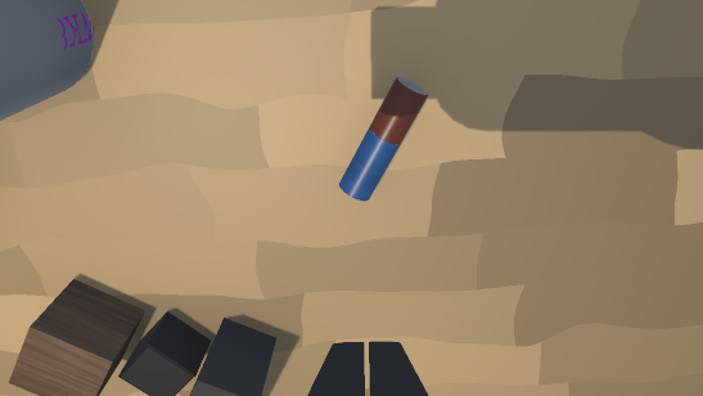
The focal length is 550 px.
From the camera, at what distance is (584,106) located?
21.6cm

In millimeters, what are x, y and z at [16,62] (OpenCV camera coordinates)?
(-101, -41, 166)

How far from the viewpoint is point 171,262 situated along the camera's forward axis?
0.843ft

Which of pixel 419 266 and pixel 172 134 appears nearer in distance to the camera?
pixel 172 134

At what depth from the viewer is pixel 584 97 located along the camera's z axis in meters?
0.215

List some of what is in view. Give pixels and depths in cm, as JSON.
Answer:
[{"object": "battery", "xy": [383, 139], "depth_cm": 21.1}, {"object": "block", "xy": [228, 383], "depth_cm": 23.5}]

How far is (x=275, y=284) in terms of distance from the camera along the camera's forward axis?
0.259 meters

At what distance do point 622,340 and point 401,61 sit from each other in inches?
6.84

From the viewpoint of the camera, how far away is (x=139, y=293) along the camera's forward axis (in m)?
0.265

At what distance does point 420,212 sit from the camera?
0.786 ft

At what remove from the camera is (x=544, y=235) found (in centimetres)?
24.1

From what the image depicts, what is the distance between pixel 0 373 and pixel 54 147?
0.140 m

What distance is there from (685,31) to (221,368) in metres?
0.231

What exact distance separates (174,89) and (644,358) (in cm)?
25.3

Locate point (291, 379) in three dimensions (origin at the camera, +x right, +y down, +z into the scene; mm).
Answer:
(-31, 95, 284)

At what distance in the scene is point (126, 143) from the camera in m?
0.233
